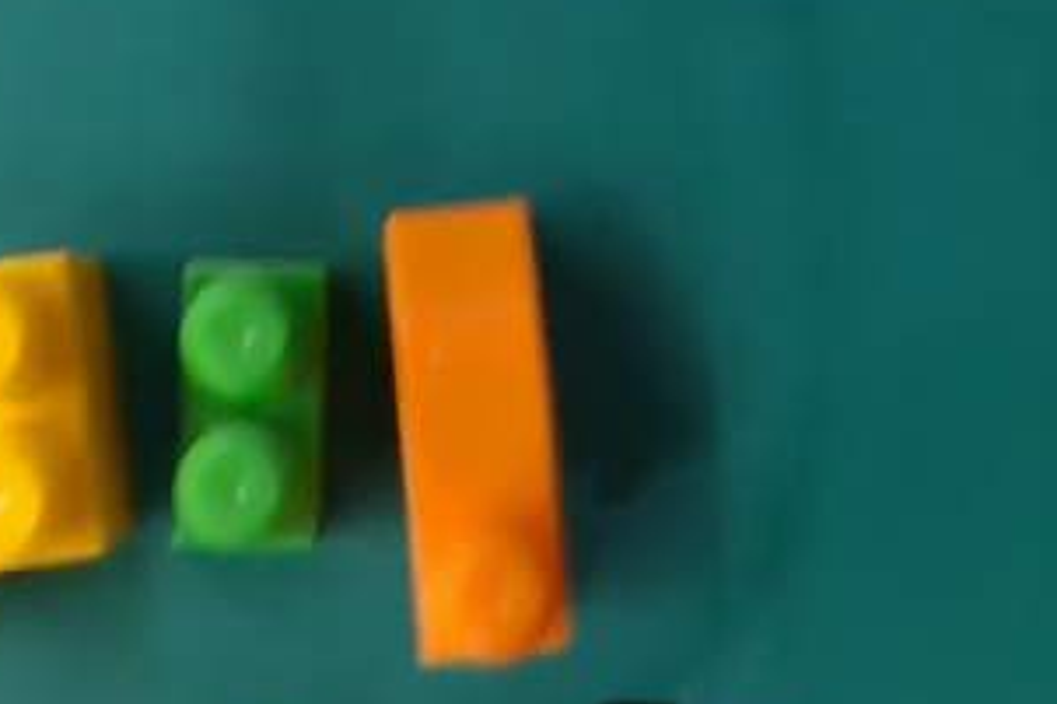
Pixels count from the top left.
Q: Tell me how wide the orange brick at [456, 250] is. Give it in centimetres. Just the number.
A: 3.2
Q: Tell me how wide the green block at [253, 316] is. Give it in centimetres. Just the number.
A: 3.0
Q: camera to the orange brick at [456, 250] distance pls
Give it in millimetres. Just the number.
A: 344
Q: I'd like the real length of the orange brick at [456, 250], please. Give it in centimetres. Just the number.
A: 9.8
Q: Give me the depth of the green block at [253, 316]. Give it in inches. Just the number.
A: 13.0
